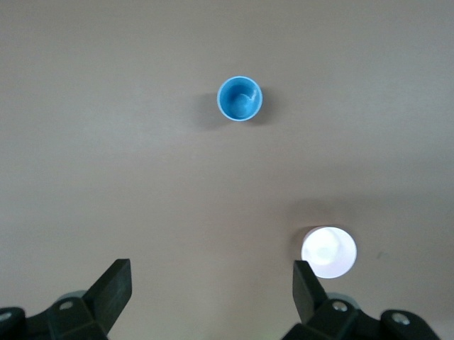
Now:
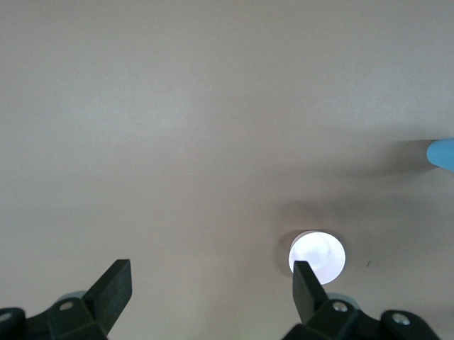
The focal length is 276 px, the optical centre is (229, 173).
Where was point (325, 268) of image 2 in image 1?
[337, 262]
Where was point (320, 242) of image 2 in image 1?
[331, 237]
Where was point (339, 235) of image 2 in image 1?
[349, 229]
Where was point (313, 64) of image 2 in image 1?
[314, 69]
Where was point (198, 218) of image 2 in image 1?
[213, 220]
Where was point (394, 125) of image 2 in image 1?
[395, 121]
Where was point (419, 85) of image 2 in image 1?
[417, 82]
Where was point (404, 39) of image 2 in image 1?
[400, 40]
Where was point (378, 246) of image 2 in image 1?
[387, 238]
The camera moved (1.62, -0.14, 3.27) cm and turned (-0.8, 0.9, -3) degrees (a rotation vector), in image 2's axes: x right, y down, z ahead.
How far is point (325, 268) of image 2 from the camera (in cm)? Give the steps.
Match in image 1: (337, 262)
Lens distortion: small
With the camera's turn undone = (337, 262) rotated by (0.8, -0.9, 3) degrees = (327, 263)
Disparity in y = 263 - 268 = -5 px, too small to triangulate
Estimated depth ~ 60.1 cm
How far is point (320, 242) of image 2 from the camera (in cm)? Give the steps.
Match in image 1: (331, 237)
Lens distortion: small
With the camera's turn undone = (331, 237) rotated by (0.8, -0.9, 3) degrees = (322, 238)
Disparity in y = 238 - 242 = -4 px, too small to triangulate
Estimated depth ~ 59.9 cm
